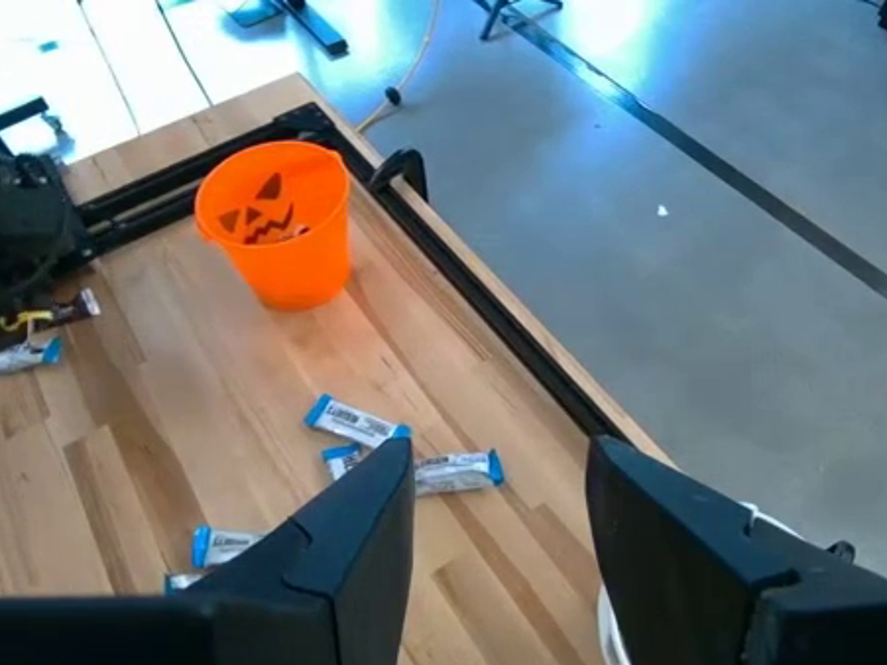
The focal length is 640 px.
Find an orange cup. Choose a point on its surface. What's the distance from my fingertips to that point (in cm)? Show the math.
Where the fingertips would meet: pixel (511, 462), depth ≈ 10.9 cm
Orange cup: pixel (272, 195), depth ≈ 68.4 cm
Ahead = object depth - fingertip depth = 68.4 - 10.9 = 57.5 cm
Right of the fingertips ≈ -20.1 cm
Down from the fingertips ≈ -18.8 cm
Total distance = sqrt(ahead^2 + right^2 + down^2) = sqrt(57.5^2 + (-20.1)^2 + (-18.8)^2) = 63.7 cm
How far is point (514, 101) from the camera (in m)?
2.27
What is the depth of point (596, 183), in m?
2.01
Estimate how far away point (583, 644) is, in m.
0.48
